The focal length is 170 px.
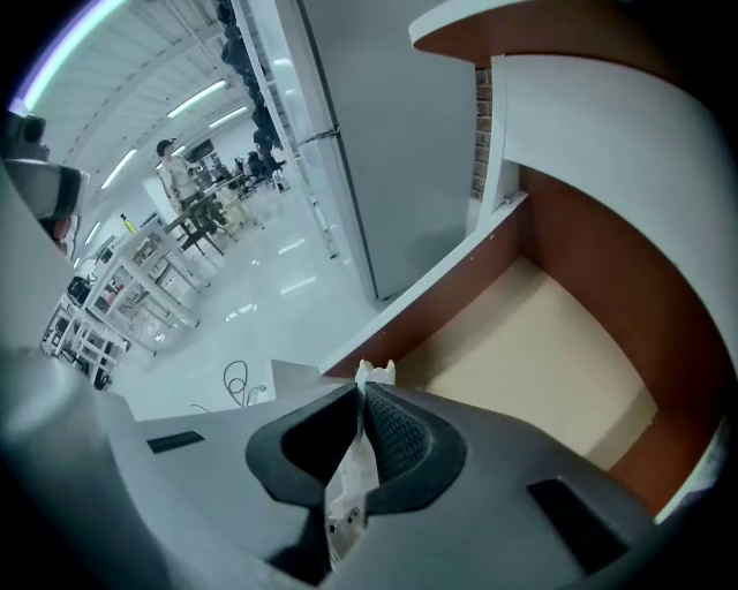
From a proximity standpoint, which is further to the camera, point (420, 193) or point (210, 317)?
point (210, 317)

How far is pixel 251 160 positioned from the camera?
9.492 ft

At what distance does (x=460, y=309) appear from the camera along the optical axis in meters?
0.203

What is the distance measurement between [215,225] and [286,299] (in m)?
1.915

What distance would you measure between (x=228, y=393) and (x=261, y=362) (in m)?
0.261

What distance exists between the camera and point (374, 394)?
0.094 meters

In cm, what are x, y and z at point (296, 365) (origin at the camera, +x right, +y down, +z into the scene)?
(-6.6, 6.6, 15.4)

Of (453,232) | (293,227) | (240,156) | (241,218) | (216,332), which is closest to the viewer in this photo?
(453,232)

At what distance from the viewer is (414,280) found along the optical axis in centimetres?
84.4

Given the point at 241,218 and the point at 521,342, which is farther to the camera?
the point at 241,218

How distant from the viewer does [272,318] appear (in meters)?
0.952

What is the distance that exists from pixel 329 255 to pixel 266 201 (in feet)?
8.419

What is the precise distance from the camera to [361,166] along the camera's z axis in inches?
15.69

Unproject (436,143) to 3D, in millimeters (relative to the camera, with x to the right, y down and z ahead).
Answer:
(219, -478, 417)

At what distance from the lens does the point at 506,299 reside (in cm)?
18.2

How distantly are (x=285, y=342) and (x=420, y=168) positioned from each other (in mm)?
941

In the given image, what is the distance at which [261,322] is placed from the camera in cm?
95.4
